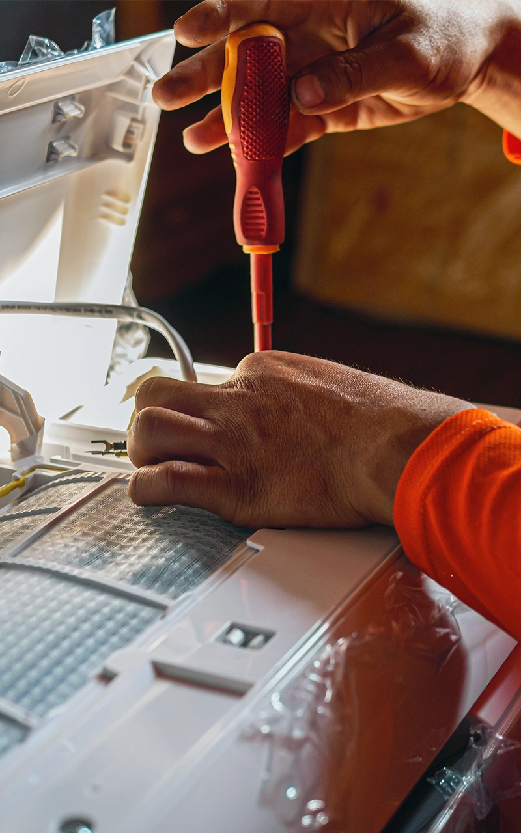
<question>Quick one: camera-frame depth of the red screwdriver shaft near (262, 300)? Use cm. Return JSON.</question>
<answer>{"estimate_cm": 49}</answer>
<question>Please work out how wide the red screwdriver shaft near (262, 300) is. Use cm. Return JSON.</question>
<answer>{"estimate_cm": 1}</answer>
